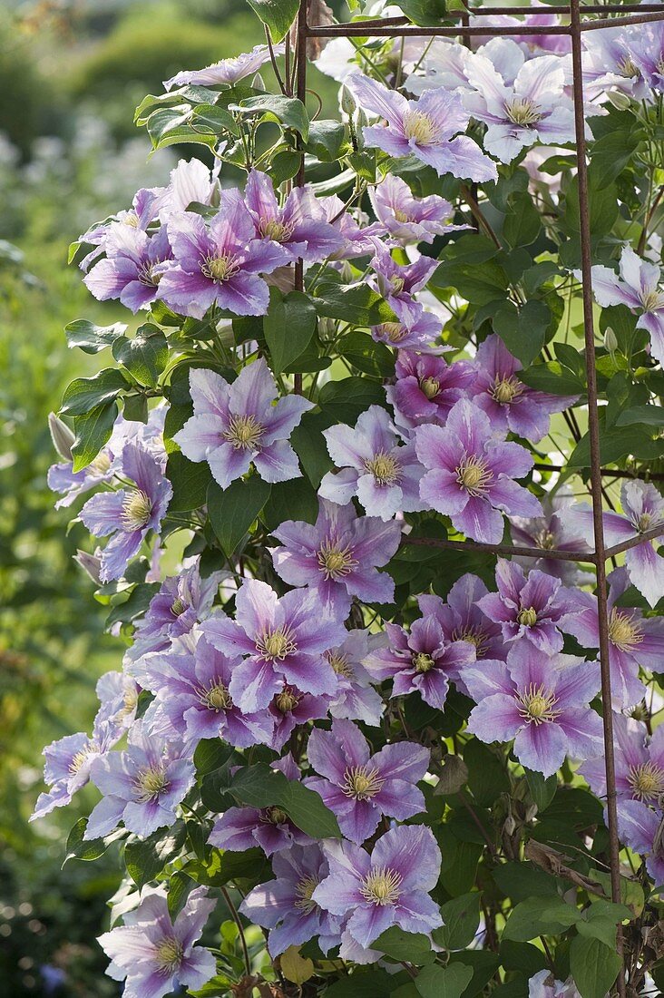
Edge to edge, the clematis flower at 473,473 spans 0.11 meters.
The z-distance from the camera to the clematis flower at 473,473 is 1.50 meters.
